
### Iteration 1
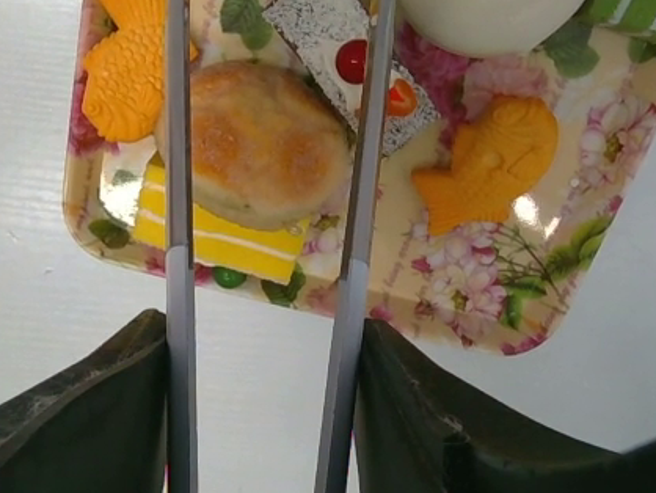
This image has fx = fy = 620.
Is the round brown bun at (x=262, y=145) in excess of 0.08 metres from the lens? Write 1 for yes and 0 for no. 1
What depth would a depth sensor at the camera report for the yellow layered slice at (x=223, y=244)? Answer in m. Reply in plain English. Looks like 0.234 metres.
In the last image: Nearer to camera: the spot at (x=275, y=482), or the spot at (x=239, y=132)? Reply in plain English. The spot at (x=239, y=132), by the look of it.

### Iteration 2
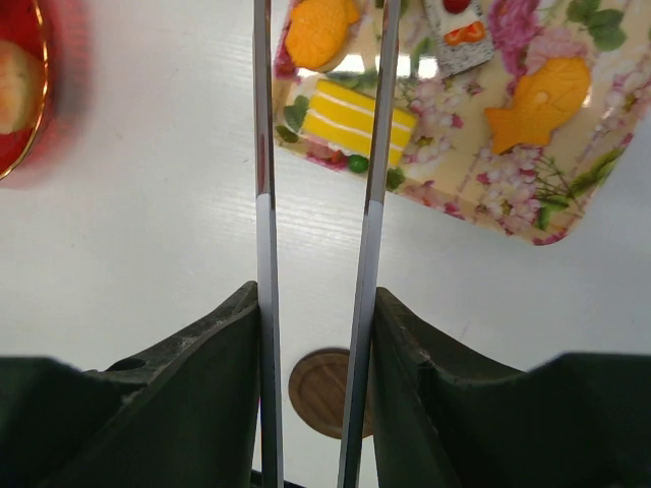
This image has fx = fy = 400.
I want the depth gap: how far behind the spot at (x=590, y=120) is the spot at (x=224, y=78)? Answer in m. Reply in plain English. Roughly 0.046 metres farther from the camera.
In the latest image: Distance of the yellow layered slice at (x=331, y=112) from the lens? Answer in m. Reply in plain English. It's about 0.242 metres away.

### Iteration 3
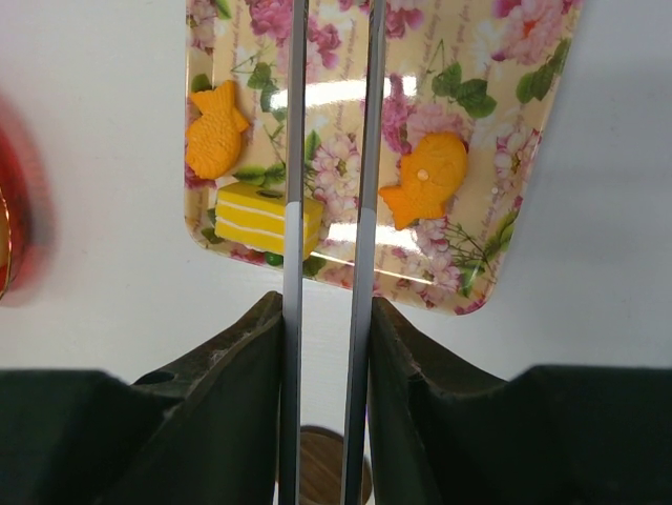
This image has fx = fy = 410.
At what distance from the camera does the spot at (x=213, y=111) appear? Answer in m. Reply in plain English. It's roughly 0.259 metres from the lens.

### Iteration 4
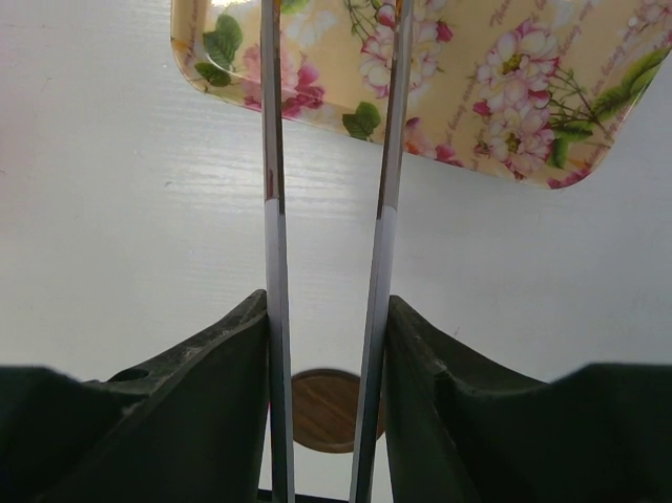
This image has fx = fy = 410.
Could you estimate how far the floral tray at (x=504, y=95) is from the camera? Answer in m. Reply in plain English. Somewhere near 0.199 metres.
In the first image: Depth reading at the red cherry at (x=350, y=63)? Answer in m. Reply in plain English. It's about 0.190 metres away.
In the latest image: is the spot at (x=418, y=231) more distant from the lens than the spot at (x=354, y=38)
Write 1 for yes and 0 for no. 1
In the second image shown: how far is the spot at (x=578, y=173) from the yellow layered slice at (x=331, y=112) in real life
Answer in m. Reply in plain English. Around 0.157 metres.
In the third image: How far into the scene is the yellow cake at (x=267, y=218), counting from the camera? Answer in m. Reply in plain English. The depth is 0.257 metres.
